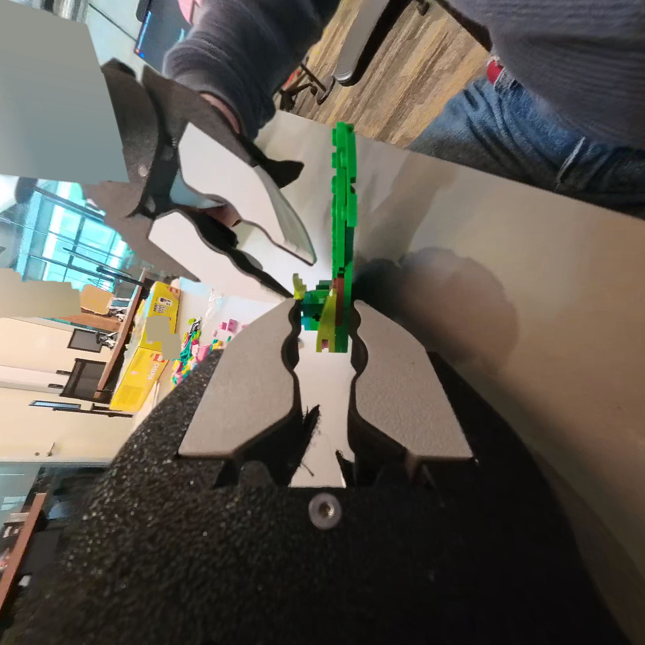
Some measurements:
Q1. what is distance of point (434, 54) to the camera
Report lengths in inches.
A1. It's about 54.3 in away.

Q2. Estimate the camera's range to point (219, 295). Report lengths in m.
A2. Somewhere near 0.409 m.

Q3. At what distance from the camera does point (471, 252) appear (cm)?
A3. Its depth is about 12.0 cm.

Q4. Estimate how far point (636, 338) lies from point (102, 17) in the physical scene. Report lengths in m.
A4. About 7.156 m, straight-line.

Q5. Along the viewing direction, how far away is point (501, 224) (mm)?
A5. Maybe 113 mm.

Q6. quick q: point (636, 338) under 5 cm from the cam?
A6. No

